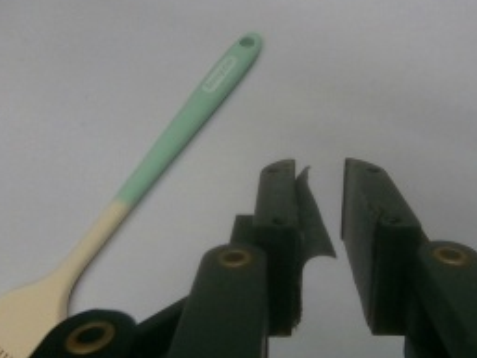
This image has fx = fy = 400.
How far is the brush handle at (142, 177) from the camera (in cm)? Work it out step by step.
Physical size: about 15.0 cm
Opposite edges: (61, 279), (257, 35)
Size in the image = sqrt((257 - 61)^2 + (279 - 35)^2) = 313 px
Distance from the camera = focal length * physical size / size in the image = 400 * 15.0 / 313 = 19.2 cm
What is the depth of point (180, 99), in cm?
20.8
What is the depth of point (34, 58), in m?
0.225
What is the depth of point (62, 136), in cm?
20.2
